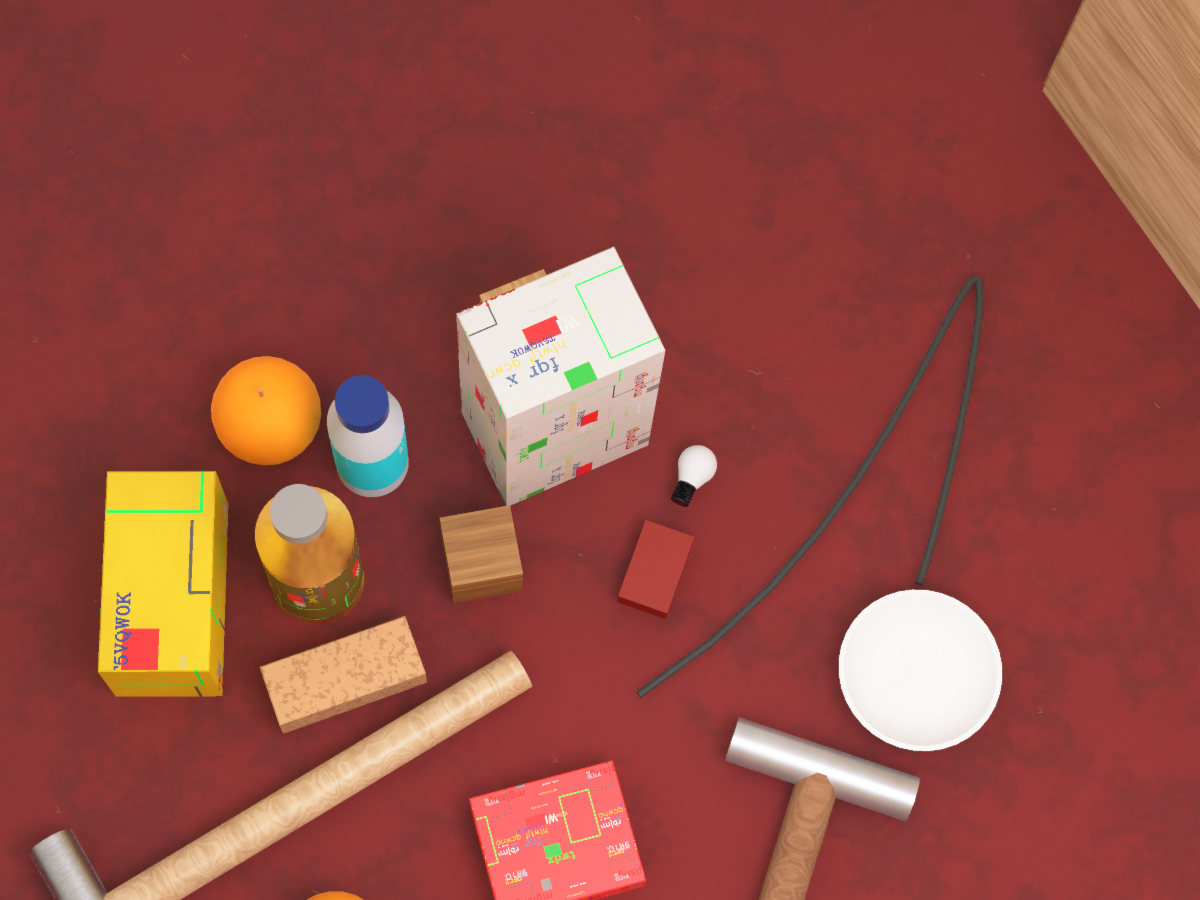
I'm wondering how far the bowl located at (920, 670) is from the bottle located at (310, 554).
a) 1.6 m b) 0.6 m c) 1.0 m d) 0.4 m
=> d
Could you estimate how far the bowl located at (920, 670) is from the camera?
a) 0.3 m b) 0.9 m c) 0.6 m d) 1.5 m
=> d
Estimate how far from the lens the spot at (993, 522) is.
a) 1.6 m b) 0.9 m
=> a
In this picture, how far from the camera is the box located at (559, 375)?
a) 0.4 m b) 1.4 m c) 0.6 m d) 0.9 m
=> b
